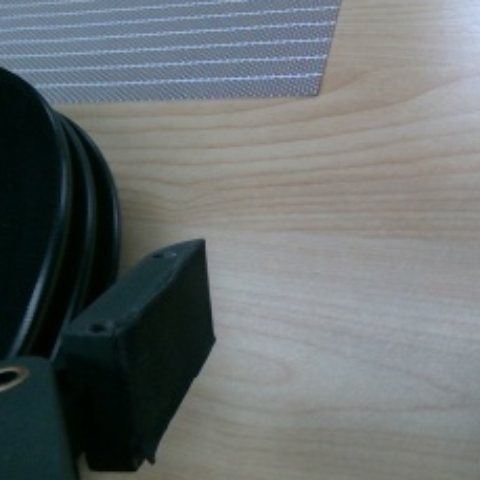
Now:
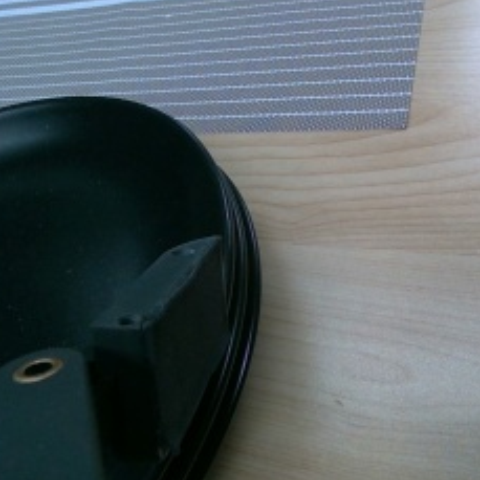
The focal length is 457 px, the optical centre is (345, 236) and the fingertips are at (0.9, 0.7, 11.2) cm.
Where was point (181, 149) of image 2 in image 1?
[32, 119]
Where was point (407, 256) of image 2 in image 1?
[303, 239]
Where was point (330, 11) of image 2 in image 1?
out of view
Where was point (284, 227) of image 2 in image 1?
[174, 207]
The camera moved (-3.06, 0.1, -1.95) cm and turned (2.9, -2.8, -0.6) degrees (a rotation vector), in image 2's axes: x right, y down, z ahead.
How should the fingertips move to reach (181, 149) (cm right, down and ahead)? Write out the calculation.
Same point in image 1: (32, 119)
Lens distortion: small
Corrected for the turn = (32, 119) rotated by (-2.9, 2.8, 0.6) degrees = (68, 144)
Parallax in x = 68 − 181 = -113 px
Pixels from centre = 68 − 345 = -277 px
Depth = (focal length × move right − pixels from centre × move ahead) ÷ parallax = (457 × (-3.06) − (-277) × (-1.95)) ÷ (-113) = (-1398.42 − 540.15) ÷ (-113) = -1938.57 ÷ (-113) = 17.2 cm
Right of the camera = (x − centre x) × depth ÷ focal length = (181 − 345) × 17.2 ÷ 457 = -6.2 cm
Down from the camera = (y − centre y) × depth ÷ focal length = (149 − 236) × 17.2 ÷ 457 = -3.3 cm
From the fingertips = (right, down, depth) − fingertips = (-6.2, -3.3, 17.2) − (0.9, 0.7, 11.2) = (-7.1, -4.0, 6.0) cm
Would the fingertips close on that exact spot? no
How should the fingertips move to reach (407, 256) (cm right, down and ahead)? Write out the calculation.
Same point in image 1: (303, 239)
Lens distortion: small
Corrected for the turn = (303, 239) rotated by (-2.9, 2.8, 0.6) degrees = (325, 262)
Parallax in x = 325 − 407 = -82 px
Pixels from centre = 325 − 345 = -20 px
Depth = (focal length × move right − pixels from centre × move ahead) ÷ parallax = (457 × (-3.06) − (-20) × (-1.95)) ÷ (-82) = (-1398.42 − 39) ÷ (-82) = -1437.42 ÷ (-82) = 17.5 cm
Right of the camera = (x − centre x) × depth ÷ focal length = (407 − 345) × 17.5 ÷ 457 = 2.4 cm
Down from the camera = (y − centre y) × depth ÷ focal length = (256 − 236) × 17.5 ÷ 457 = 0.8 cm
From the fingertips = (right, down, depth) − fingertips = (2.4, 0.8, 17.5) − (0.9, 0.7, 11.2) = (1.5, 0.1, 6.3) cm
Would the fingertips close on that exact spot? no
